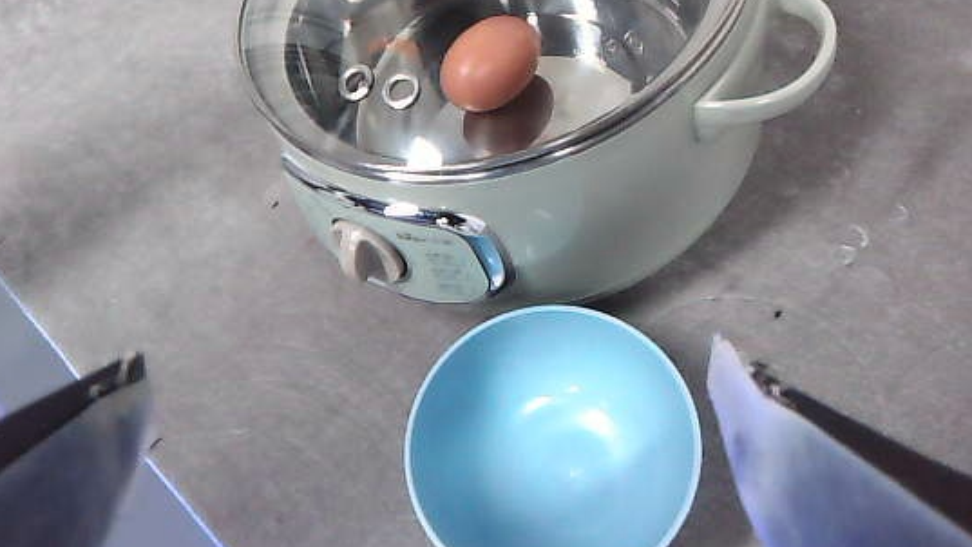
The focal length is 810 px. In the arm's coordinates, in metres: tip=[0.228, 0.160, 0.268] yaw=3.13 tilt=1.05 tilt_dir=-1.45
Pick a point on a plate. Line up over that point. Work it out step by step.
Plate: at (552, 448)
Where the gripper would land: below the image
Gap right in the image: about -0.001 m
Gap up in the image: about 0.084 m
Image right, in the arm's axes = (cos(yaw), sin(yaw)) = (cos(3.13), sin(3.13)) = (-1.000, 0.012)
Image up, in the arm's axes = (-sin(yaw), cos(yaw)) = (-0.012, -1.000)
Move = gap right * image right + gap up * image up = -0.001 * (-1.000, 0.012) + 0.084 * (-0.012, -1.000) = (0.000, -0.084) m
Goal = tip + move = (0.228, 0.160) + (0.000, -0.084) = (0.228, 0.076) m
Distance to move = sqrt(0.000^2 + (-0.084)^2) = 0.084 m
Lined up before the move (within 0.02 m)? 0.084 >= 0.02, so no
